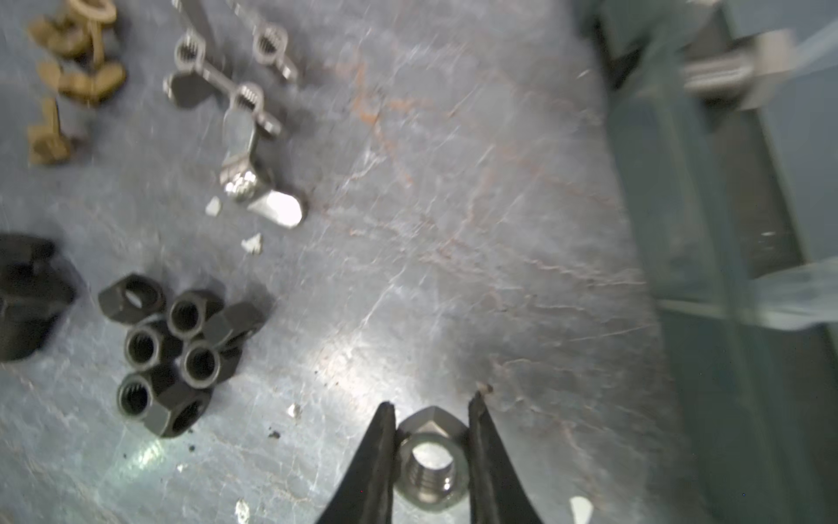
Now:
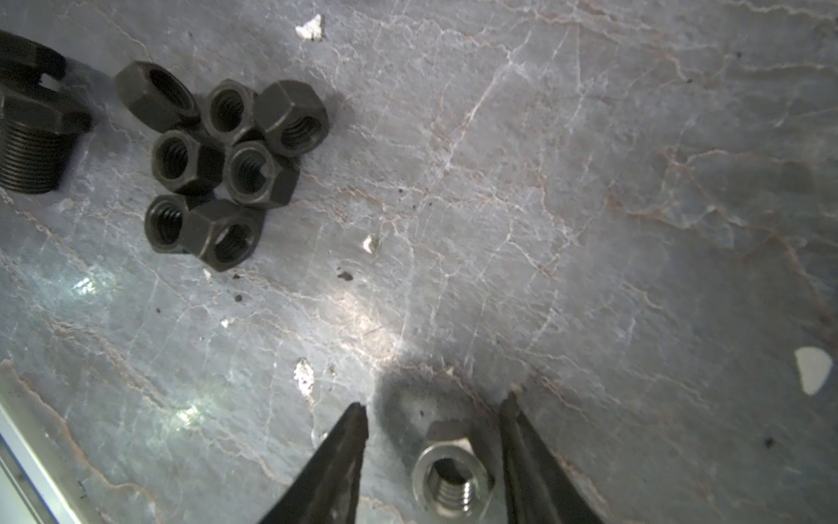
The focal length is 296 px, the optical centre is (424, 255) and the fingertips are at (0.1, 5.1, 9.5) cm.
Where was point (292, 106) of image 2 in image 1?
[232, 330]
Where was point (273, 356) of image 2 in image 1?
[218, 496]
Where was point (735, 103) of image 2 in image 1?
[532, 328]
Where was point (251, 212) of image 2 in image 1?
[201, 392]
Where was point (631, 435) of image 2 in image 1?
out of view
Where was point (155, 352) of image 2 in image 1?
[120, 490]
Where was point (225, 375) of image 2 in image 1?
[179, 510]
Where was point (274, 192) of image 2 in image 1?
[219, 377]
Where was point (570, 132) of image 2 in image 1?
[431, 339]
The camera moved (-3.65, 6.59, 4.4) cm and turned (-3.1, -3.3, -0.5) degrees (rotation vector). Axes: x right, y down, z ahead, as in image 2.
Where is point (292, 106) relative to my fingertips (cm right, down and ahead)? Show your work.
In image 1: (232, 330)
Lens distortion: small
With the camera's turn undone = (232, 330) rotated by (3.1, 3.3, 0.5) degrees = (257, 309)
Disparity in y = 309 - 106 = 203 px
Pixels from centre = 309 - 255 = 54 px
Depth = (focal length × move down - pixels from centre × move ahead) / disparity = (296 × 6.59 - 54 × 4.4) / 203 = (1950.64 - 237.6) / 203 = 1713.04 / 203 = 8.4 cm
Right of the camera ≈ -3.8 cm
Down from the camera ≈ -4.0 cm
Offset = (right, down, depth) - fingertips = (-3.8, -4.0, 8.4) - (0.1, 5.1, 9.5) = (-3.9, -9.1, -1.1) cm
Would closing now pinch that exact spot? no
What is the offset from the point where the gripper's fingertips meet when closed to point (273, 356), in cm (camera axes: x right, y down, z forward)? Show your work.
In image 1: (218, 496)
Lens distortion: small, but non-square pixels can throw off triangulation
Estimated depth ≈ 11.4 cm
Right of the camera ≈ -5.9 cm
Down from the camera ≈ 3.7 cm
Offset = (right, down, depth) - fingertips = (-5.9, 3.7, 11.4) - (0.1, 5.1, 9.5) = (-6.0, -1.4, 1.9) cm
Would closing now pinch that exact spot? no
